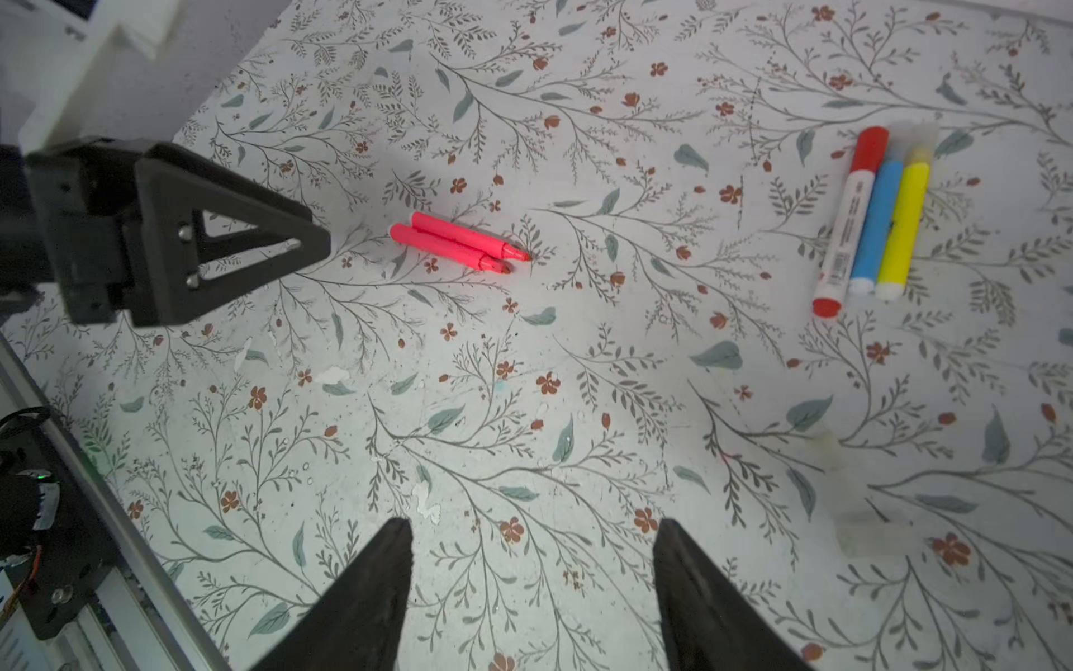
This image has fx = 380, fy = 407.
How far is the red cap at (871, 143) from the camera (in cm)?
29.4
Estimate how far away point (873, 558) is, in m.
0.213
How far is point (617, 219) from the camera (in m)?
0.310
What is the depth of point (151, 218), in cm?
15.7
